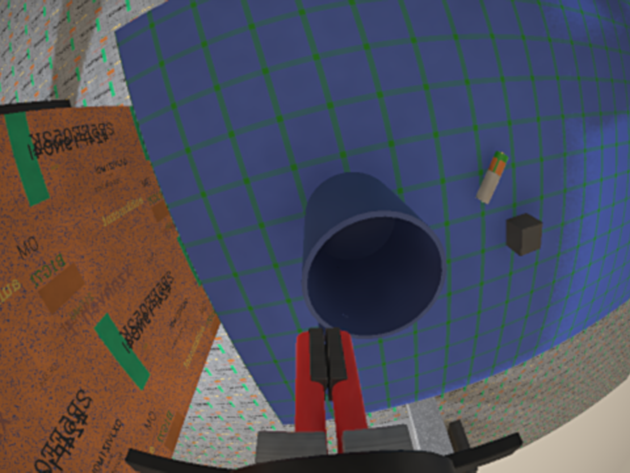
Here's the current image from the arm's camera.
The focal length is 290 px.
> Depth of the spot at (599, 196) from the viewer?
Approx. 24.6cm.
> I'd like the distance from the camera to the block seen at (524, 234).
Approx. 23.1cm.
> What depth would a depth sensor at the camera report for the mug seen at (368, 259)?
Approx. 26.0cm.
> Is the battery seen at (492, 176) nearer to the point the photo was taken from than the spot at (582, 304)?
Yes.
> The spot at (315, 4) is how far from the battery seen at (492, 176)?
Approx. 21.5cm.
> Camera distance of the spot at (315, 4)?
Approx. 18.1cm.
